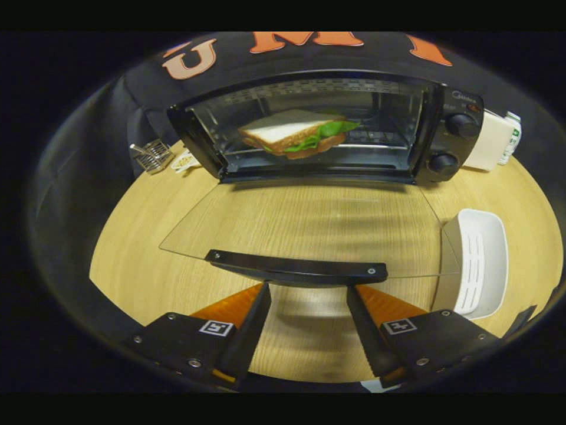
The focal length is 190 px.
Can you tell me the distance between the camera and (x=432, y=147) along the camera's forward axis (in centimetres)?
15.9

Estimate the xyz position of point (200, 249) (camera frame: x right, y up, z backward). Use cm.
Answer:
(-13.9, -6.9, -29.7)

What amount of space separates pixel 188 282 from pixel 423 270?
1.073ft

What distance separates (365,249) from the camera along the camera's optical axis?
212 mm

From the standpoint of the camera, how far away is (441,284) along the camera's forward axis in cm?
14.2

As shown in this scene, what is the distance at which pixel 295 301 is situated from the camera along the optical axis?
19.0 centimetres

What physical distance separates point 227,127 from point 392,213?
299mm

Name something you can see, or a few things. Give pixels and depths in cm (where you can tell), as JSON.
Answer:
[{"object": "sandwich", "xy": [295, 133], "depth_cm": 22.4}, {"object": "table", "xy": [138, 236]}, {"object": "white tray", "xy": [480, 260]}, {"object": "handle bar", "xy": [296, 268]}, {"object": "toaster oven", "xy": [333, 127]}]

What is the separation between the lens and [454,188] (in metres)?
0.214

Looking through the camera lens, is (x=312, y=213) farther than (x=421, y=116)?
Yes

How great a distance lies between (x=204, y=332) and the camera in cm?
7.0

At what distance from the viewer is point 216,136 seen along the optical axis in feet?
0.932

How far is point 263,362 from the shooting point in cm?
15.9

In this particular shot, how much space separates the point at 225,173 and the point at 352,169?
0.720ft

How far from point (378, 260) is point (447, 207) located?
5.61 inches

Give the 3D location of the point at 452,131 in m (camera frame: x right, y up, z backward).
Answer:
(0.170, 0.101, -0.124)

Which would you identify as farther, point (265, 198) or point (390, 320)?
point (265, 198)

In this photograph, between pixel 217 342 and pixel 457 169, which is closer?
pixel 217 342
